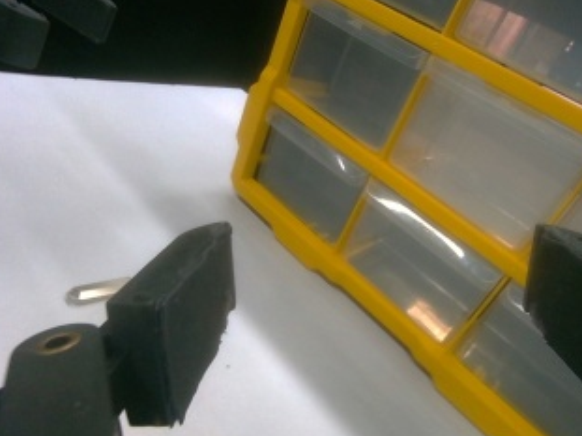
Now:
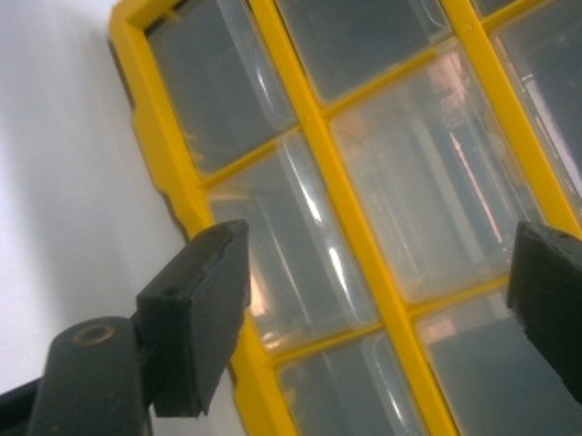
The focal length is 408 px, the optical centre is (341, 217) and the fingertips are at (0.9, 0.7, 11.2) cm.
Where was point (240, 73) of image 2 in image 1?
[318, 167]
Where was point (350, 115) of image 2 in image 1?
[403, 142]
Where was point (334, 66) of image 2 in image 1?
[375, 119]
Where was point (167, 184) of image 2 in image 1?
[314, 262]
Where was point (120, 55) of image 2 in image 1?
[248, 200]
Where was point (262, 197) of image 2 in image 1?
[383, 238]
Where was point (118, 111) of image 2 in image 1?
[264, 234]
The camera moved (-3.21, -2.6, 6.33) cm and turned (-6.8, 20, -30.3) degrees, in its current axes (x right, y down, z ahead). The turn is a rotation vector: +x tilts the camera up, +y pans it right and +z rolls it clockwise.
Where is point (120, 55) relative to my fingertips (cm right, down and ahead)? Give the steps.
Match in image 1: (248, 200)
Lens distortion: small
Without the rotation = (248, 200) rotated by (6.8, -20, 30.3) degrees = (122, 53)
Disparity in x = 122 - 120 = 2 px, too small to triangulate
Depth ~ 26.8 cm
Right of the camera ~ -14.7 cm
Down from the camera ~ -10.8 cm
Offset = (right, down, depth) - fingertips = (-14.7, -10.8, 26.8) - (0.9, 0.7, 11.2) = (-15.6, -11.5, 15.6) cm
If I closed now, would that point be between the fingertips? no
